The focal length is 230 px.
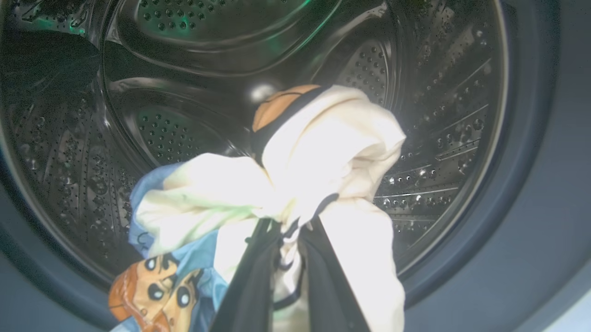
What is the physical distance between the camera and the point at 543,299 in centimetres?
12.1

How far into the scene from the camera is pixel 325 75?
36.2 centimetres

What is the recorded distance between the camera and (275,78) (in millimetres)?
354

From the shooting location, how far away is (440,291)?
17.7 cm

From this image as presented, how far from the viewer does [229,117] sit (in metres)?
0.38

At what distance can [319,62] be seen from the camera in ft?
1.15

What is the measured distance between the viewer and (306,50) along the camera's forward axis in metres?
0.34

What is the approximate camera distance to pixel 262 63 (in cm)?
34.2
